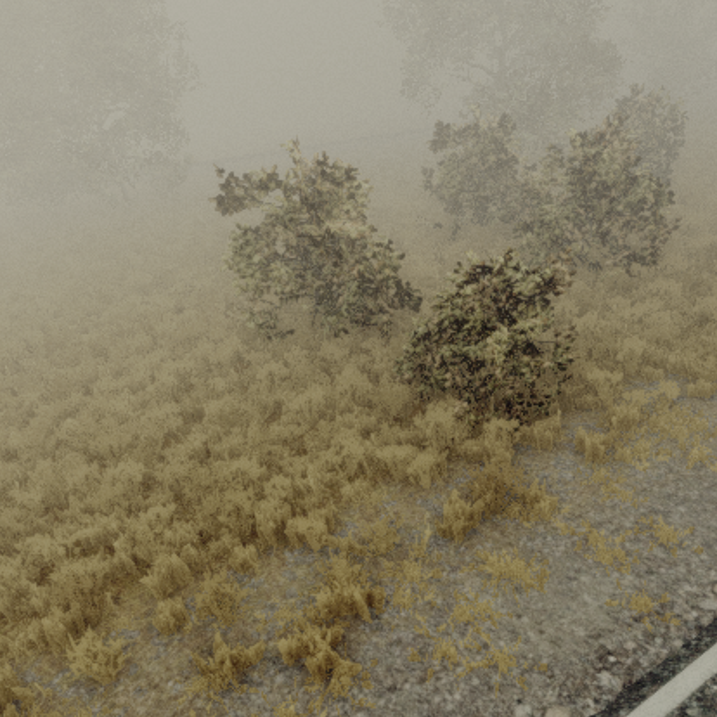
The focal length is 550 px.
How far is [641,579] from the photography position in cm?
560

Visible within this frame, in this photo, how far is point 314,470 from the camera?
24.7 feet

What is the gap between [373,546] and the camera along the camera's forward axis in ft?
19.5

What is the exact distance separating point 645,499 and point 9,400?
10.4 m

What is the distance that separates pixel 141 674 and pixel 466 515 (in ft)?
12.7

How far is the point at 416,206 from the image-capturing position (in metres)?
22.7

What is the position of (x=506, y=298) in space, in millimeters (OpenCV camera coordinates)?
(2024, -772, 7919)

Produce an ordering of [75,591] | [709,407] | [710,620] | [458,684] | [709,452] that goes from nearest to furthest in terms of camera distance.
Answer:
[458,684], [710,620], [75,591], [709,452], [709,407]

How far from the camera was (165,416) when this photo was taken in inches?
370

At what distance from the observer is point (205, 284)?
1564 cm

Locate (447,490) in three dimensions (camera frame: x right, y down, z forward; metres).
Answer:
(1.16, 1.77, 7.18)

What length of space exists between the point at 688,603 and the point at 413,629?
8.78ft

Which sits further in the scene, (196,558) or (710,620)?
(196,558)

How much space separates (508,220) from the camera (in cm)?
1772

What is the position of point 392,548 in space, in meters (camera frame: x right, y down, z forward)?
(0.38, 2.17, 6.10)

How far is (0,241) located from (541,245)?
24583 mm

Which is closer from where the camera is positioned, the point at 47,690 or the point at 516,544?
the point at 47,690

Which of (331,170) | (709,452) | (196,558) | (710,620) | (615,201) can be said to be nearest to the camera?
(710,620)

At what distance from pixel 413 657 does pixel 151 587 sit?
298 centimetres

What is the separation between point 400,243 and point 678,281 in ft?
27.8

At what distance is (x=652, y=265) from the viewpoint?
1398 cm

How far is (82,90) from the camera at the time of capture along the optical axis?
2941 cm

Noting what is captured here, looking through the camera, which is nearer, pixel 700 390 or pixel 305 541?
pixel 305 541
